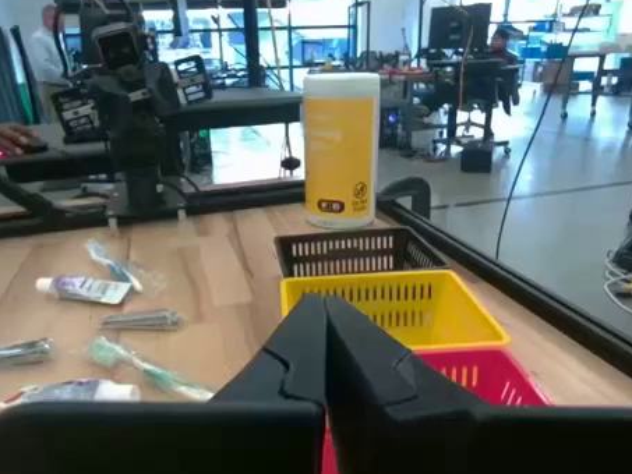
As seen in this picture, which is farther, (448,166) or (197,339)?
(448,166)

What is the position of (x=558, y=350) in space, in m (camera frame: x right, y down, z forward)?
(0.204, 0.096, 0.394)

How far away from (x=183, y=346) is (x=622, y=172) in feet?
14.710

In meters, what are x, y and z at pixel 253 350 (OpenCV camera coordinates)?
(-0.055, 0.099, 0.392)

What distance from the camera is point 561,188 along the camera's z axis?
3608 millimetres

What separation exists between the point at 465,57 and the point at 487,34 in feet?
1.005

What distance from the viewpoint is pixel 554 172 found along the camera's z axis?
13.128ft

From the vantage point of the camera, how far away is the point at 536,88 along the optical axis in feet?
16.869

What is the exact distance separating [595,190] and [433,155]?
1439mm

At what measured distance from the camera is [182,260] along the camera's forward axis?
56.7 centimetres

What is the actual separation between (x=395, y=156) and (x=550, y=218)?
1.905 m

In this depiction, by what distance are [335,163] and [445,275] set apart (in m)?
0.274

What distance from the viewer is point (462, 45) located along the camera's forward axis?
3.848m

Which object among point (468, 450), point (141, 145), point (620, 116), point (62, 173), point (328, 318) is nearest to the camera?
point (468, 450)

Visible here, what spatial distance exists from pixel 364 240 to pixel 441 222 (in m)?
2.639

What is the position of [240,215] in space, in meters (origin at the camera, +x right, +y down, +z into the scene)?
(-0.123, -0.035, 0.728)

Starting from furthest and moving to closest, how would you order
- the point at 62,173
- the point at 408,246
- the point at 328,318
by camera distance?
1. the point at 62,173
2. the point at 408,246
3. the point at 328,318

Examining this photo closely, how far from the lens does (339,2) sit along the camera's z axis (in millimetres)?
4434

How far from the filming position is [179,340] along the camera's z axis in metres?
0.405

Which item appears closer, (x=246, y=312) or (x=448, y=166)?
(x=246, y=312)

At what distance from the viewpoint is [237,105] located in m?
1.043

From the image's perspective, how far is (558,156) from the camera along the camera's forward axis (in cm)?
449.1
